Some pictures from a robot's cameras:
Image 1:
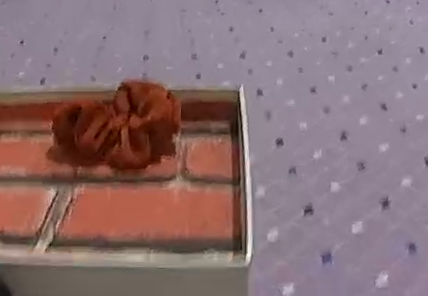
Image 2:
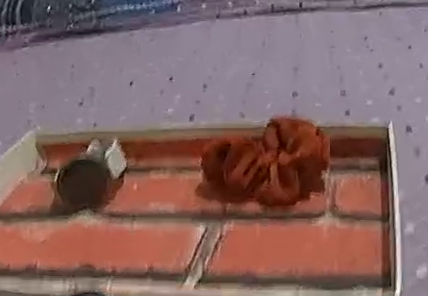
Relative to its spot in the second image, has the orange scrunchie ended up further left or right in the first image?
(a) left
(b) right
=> a
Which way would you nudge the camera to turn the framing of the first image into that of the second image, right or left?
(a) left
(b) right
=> a
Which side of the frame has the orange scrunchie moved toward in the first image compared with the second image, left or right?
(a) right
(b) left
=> b
